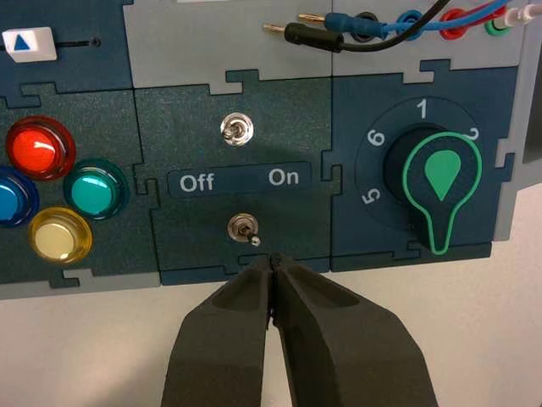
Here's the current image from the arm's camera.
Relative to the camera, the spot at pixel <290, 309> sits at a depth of 10.7 centimetres.
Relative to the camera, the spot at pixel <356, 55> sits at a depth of 18.3 centimetres.
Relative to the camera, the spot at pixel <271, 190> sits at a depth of 19.6 centimetres.
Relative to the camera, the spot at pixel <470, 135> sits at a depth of 20.3 centimetres.
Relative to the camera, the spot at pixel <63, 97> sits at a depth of 16.9 centimetres.
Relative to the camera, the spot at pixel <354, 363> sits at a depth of 7.1 centimetres.
